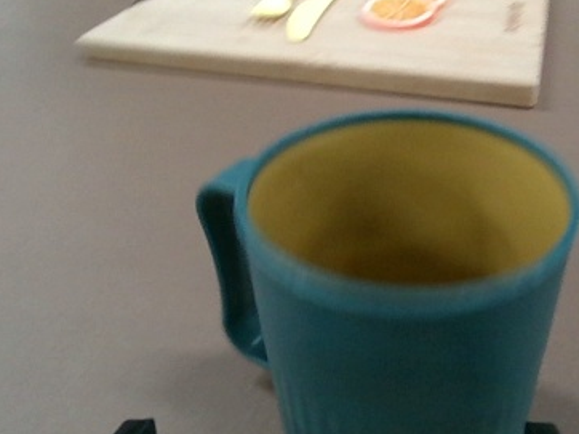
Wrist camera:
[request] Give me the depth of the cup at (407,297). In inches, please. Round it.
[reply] 5 in
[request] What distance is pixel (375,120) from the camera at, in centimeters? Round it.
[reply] 17 cm
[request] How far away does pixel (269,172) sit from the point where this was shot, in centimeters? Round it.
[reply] 16 cm
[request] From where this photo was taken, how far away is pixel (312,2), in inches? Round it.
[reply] 19 in
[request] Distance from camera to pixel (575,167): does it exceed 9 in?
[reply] yes
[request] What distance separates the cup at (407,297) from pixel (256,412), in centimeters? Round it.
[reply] 11 cm
